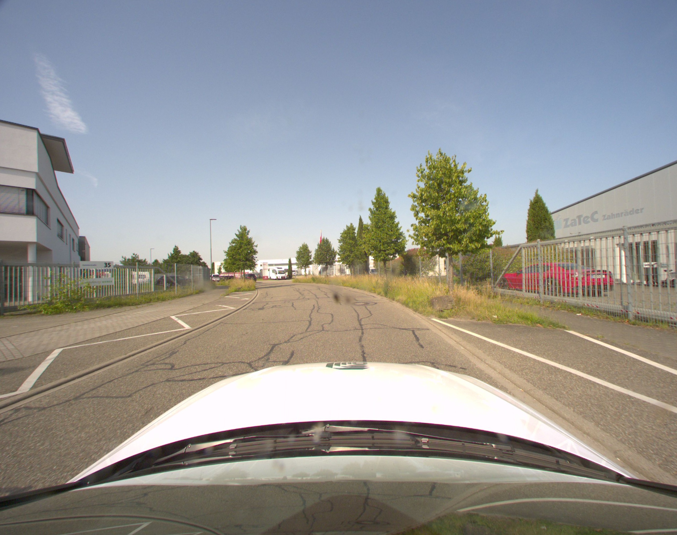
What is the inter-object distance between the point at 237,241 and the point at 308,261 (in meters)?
14.5

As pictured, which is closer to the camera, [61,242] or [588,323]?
[588,323]

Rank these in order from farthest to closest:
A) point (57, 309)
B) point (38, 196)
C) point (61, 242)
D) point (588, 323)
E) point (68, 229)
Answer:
point (68, 229), point (61, 242), point (38, 196), point (57, 309), point (588, 323)

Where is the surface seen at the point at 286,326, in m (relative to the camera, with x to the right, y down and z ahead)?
(-1.55, 1.62, 6.94)

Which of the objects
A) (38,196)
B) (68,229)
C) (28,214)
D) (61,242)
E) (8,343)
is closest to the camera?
(8,343)

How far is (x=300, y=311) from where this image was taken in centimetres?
936

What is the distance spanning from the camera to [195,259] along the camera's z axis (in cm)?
4292

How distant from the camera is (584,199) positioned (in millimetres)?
29284

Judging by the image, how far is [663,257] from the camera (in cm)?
513

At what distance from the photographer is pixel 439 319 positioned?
23.1ft

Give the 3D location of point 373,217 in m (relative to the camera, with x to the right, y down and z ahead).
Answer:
(1.92, -3.02, 16.12)

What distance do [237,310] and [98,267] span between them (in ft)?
25.6

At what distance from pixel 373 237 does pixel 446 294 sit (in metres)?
7.58

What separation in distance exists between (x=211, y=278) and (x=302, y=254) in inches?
493

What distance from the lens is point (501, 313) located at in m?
6.62

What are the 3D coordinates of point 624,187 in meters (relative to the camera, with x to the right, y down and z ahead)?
(27.77, -7.69, 25.03)

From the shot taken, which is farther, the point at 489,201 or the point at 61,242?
the point at 61,242

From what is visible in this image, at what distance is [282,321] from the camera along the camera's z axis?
7660mm

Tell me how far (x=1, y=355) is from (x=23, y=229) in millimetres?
15299

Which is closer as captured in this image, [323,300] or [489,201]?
[489,201]

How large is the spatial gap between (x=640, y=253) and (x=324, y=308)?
8.65 m

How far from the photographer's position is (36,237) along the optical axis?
48.4 feet

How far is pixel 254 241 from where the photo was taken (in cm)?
2281
